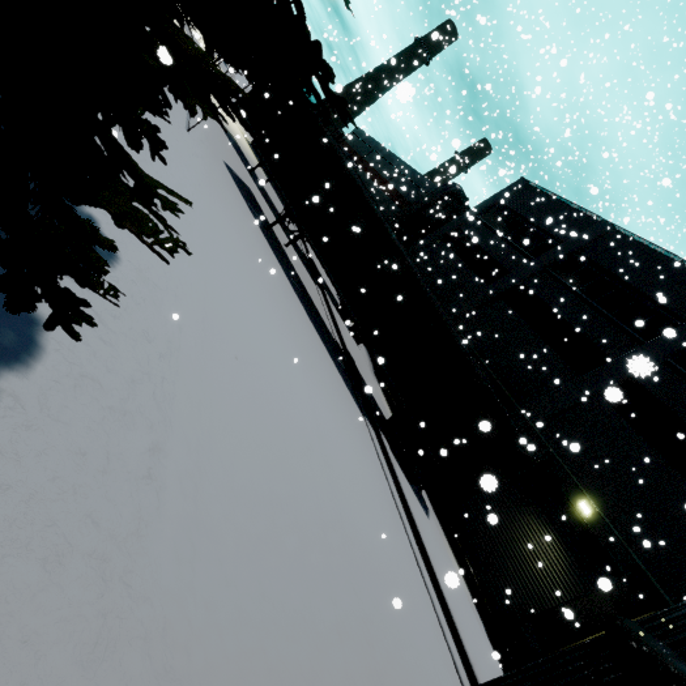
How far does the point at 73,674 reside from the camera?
237 centimetres

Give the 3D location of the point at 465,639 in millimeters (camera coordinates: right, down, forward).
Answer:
(2753, 6729, 9897)

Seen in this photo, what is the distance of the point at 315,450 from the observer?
8.39m

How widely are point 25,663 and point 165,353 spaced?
333 cm

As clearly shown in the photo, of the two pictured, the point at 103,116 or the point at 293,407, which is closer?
the point at 103,116

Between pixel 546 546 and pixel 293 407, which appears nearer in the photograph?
pixel 293 407

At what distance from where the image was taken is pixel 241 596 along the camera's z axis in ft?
13.6

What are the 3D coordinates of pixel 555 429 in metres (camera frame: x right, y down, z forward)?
(8.89, 3.59, 18.23)

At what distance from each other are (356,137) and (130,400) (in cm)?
5613

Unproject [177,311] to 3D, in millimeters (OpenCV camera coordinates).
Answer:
(-2440, -466, 5969)

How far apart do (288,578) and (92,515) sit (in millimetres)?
2898

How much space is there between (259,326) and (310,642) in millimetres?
6070

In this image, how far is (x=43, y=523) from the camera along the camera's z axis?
2627 mm

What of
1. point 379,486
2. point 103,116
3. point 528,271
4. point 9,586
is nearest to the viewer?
point 9,586

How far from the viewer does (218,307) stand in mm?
7686

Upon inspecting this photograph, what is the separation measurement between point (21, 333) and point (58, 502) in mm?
1378

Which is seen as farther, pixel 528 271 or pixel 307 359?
pixel 528 271

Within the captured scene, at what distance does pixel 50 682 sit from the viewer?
2.24 m

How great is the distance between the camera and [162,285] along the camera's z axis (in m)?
5.92

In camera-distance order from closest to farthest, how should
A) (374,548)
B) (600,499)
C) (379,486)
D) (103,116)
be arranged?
(103,116)
(374,548)
(379,486)
(600,499)

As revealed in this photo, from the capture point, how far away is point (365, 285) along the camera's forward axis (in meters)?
14.9

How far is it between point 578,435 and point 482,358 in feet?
19.3

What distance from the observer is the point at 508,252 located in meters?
26.2
